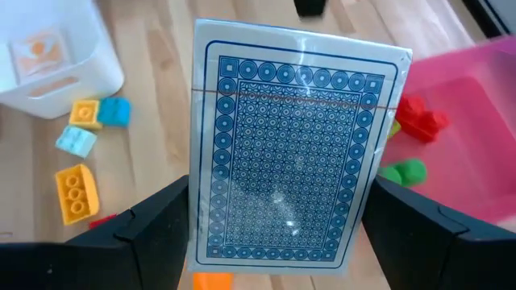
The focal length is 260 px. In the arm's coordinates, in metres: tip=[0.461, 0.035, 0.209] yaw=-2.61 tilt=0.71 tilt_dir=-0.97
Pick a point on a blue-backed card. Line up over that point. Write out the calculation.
Blue-backed card: at (294, 153)
Where the gripper would land: (282, 189)
Error right in the image ~ 0.003 m
Error up in the image ~ 0.007 m
Image right, in the arm's axes = (cos(yaw), sin(yaw)) = (cos(-2.61), sin(-2.61)) = (-0.862, -0.507)
Image up, in the arm's axes = (-sin(yaw), cos(yaw)) = (0.507, -0.862)
Move = error right * image right + error up * image up = 0.003 * (-0.862, -0.507) + 0.007 * (0.507, -0.862) = (0.001, -0.008) m
Goal = tip + move = (0.461, 0.035) + (0.001, -0.008) = (0.462, 0.027) m
Length of the move = sqrt(0.001**2 + (-0.008)**2) = 0.008 m
Lined up before moving (within 0.02 m)? 0.008 < 0.02, so yes
